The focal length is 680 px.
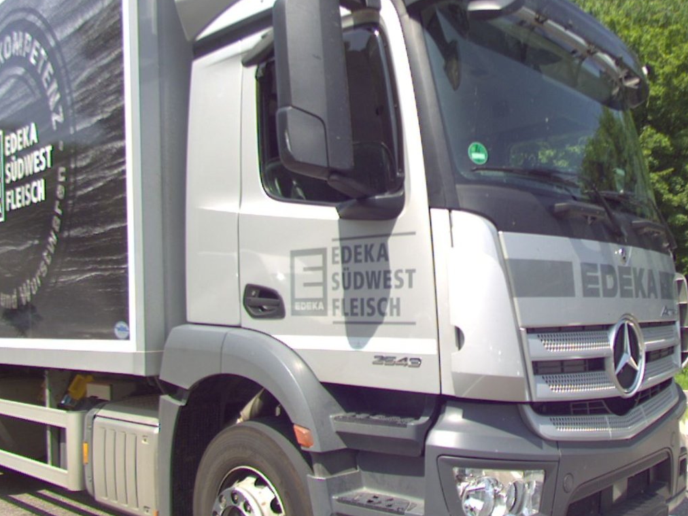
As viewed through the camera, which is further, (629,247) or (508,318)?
(629,247)

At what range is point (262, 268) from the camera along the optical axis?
3.16 m

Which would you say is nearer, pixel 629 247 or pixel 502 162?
pixel 502 162

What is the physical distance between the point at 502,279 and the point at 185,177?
6.58ft

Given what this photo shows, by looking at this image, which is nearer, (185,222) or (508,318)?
(508,318)

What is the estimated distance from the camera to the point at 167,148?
12.6 ft

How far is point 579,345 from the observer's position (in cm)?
264

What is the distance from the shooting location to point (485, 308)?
7.87ft

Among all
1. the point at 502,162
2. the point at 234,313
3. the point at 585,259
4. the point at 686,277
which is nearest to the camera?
the point at 502,162

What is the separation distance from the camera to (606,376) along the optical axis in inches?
109

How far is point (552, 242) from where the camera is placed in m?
2.64

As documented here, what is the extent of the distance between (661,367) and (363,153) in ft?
7.46

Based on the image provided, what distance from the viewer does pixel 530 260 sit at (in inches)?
100

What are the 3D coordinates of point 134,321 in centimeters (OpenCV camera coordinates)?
(-113, 35, 386)

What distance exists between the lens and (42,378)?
6070 millimetres

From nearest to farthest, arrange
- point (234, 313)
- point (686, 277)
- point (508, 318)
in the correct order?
point (508, 318) → point (234, 313) → point (686, 277)

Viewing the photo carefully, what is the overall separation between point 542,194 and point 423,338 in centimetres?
73

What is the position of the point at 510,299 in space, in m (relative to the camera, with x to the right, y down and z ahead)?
(0.60, 0.14, 2.39)

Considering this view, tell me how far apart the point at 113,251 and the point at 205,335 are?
661 millimetres

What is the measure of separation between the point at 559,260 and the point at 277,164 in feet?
4.53

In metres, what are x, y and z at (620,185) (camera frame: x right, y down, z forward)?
(1.31, -0.33, 3.10)

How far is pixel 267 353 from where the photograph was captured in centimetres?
301

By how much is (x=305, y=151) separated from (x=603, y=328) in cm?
171
